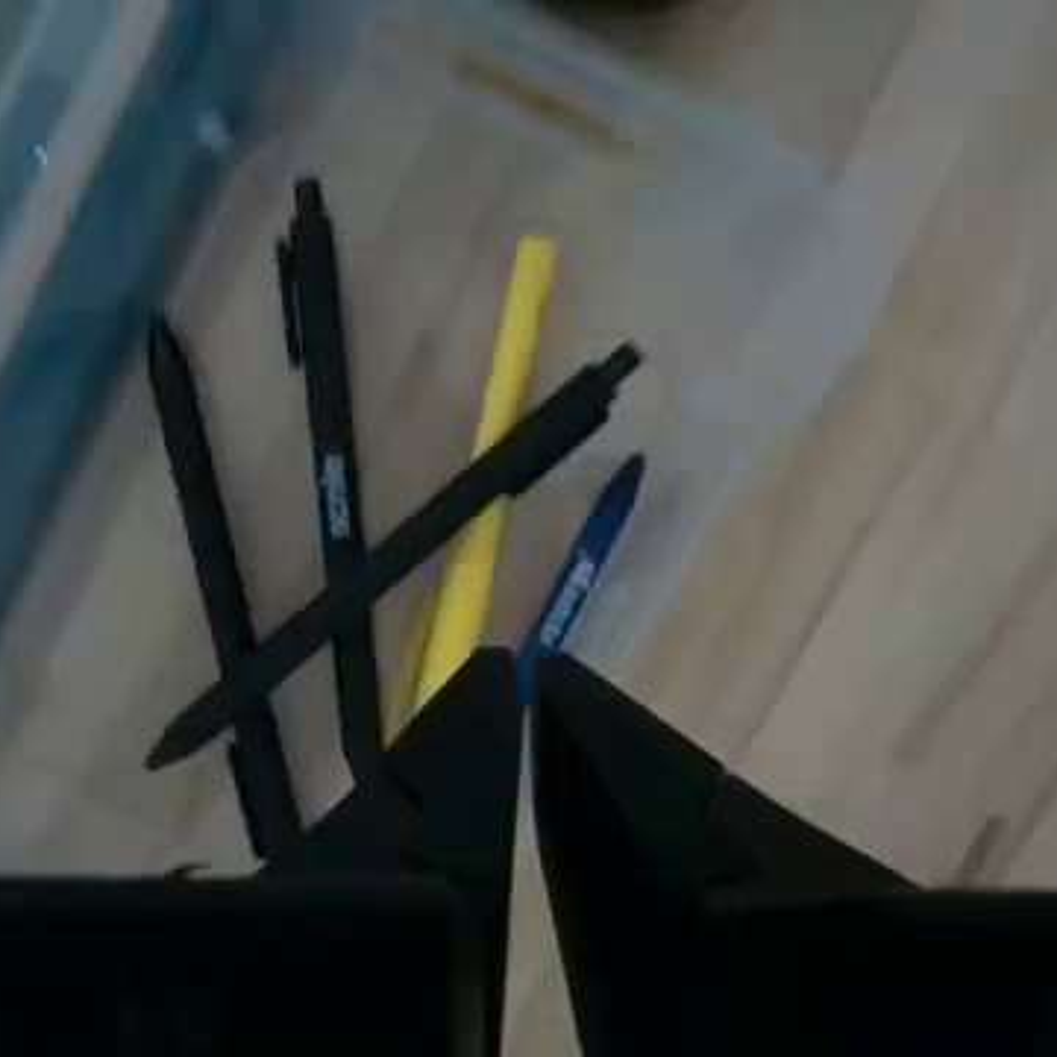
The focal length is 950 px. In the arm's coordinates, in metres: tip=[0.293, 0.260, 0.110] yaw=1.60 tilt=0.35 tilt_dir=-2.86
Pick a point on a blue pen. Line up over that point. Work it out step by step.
Blue pen: at (600, 532)
Going straight down, the gripper lands at: (542, 615)
Error right in the picture ~ 0.014 m
Error up in the picture ~ 0.019 m
Picture right, in the arm's axes = (cos(yaw), sin(yaw)) = (cos(1.60), sin(1.60)) = (-0.029, 1.000)
Picture up, in the arm's axes = (-sin(yaw), cos(yaw)) = (-1.000, -0.029)
Move = error right * picture right + error up * picture up = 0.014 * (-0.029, 1.000) + 0.019 * (-1.000, -0.029) = (-0.019, 0.013) m
Target = tip + move = (0.293, 0.260) + (-0.019, 0.013) = (0.274, 0.273) m
Distance to move = sqrt((-0.019)**2 + 0.013**2) = 0.023 m
Lined up already (within 0.02 m)? 0.023 >= 0.02, so no
